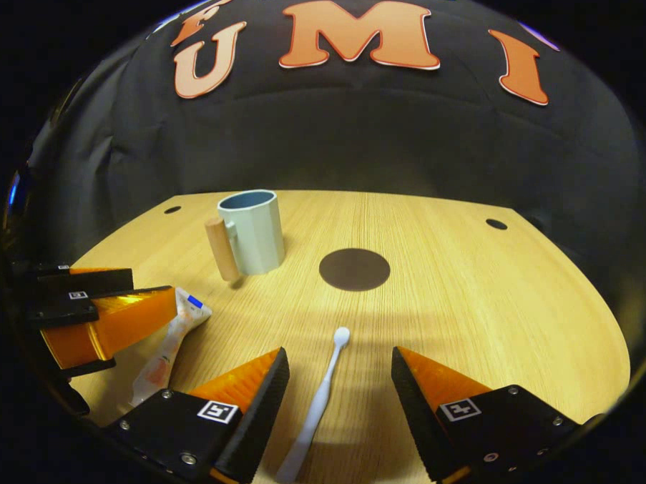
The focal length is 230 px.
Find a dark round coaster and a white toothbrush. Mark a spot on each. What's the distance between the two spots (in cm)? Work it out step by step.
Dark round coaster: at (354, 269), depth ≈ 26.2 cm
White toothbrush: at (315, 409), depth ≈ 12.1 cm
Offset across the image ≈ 10.4 cm
Depth offset = 26.2 - 12.1 = 14.1 cm
Straight-line distance = √(offset across the image² + depth offset²) = √(10.4² + 14.1²) = 17.5 cm
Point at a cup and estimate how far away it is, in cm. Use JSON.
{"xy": [254, 231], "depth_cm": 22.7}
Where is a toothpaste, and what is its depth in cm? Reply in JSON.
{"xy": [168, 345], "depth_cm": 13.1}
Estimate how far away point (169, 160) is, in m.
0.573
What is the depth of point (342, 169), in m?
0.506
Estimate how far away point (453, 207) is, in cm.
44.2
